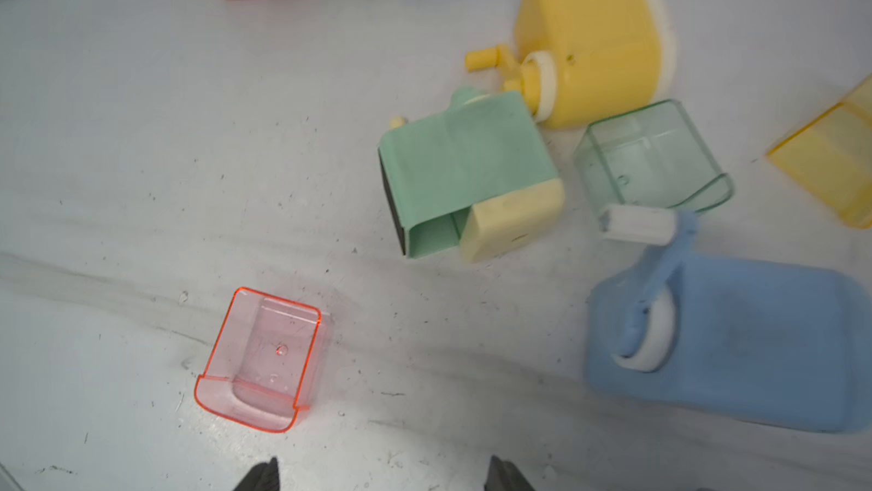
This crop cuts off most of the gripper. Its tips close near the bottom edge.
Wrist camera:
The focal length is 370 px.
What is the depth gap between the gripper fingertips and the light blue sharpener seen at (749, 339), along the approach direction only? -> Approx. 40 millimeters.
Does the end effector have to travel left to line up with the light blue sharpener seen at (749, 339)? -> No.
